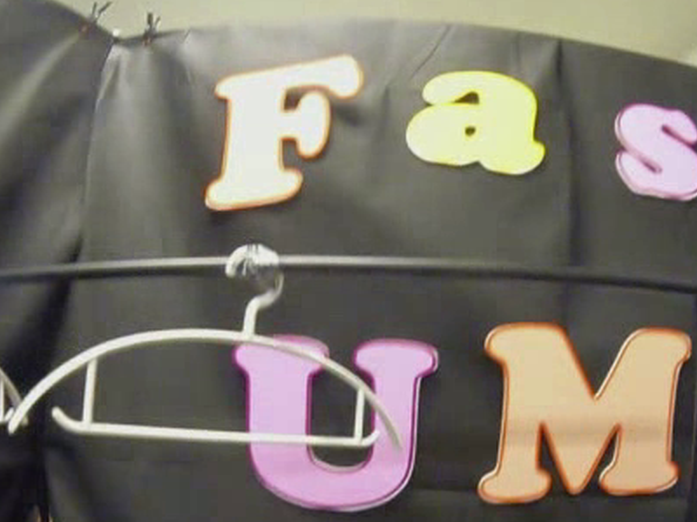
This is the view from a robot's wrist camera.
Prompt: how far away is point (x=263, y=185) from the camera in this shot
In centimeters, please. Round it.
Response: 91 cm

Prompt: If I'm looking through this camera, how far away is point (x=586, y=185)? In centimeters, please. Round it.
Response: 85 cm

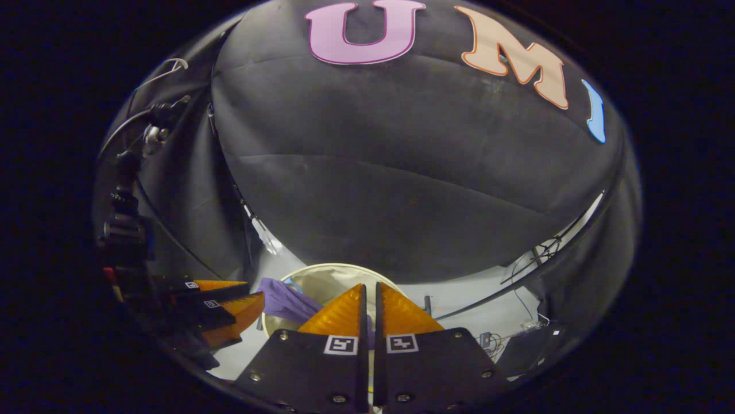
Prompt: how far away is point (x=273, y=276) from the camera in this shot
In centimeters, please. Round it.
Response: 94 cm

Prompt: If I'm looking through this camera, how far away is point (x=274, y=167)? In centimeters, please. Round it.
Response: 53 cm

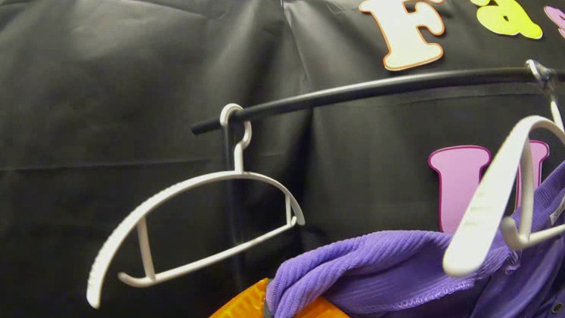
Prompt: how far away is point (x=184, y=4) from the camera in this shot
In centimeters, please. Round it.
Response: 42 cm

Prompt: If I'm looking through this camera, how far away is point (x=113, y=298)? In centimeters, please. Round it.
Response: 23 cm

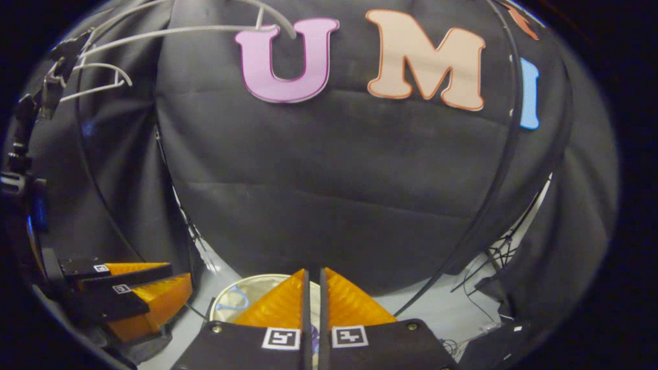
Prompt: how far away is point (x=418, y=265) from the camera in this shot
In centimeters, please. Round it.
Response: 79 cm

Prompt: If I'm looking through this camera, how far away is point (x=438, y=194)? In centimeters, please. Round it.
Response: 60 cm

